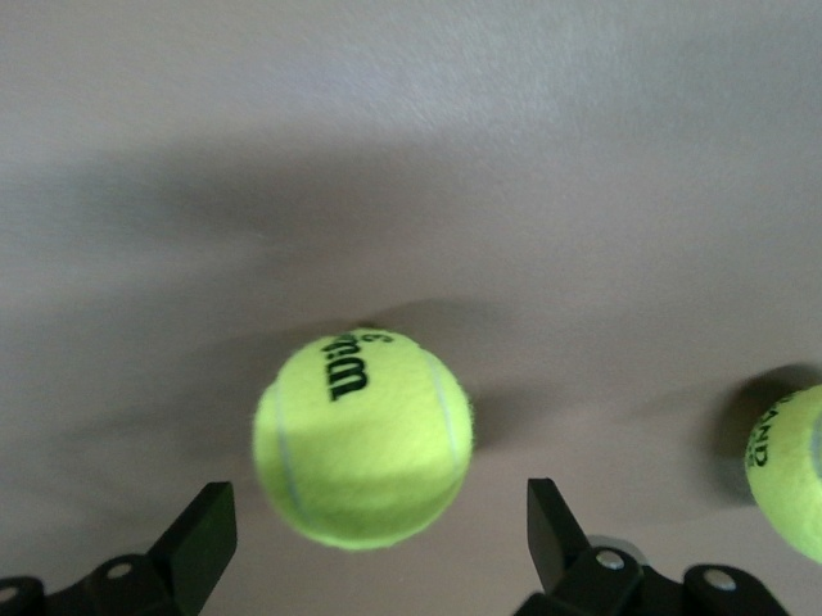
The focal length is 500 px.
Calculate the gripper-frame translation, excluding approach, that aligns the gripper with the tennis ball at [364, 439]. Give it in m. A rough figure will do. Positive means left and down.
(0.00, -0.03)

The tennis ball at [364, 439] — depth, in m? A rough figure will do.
0.13

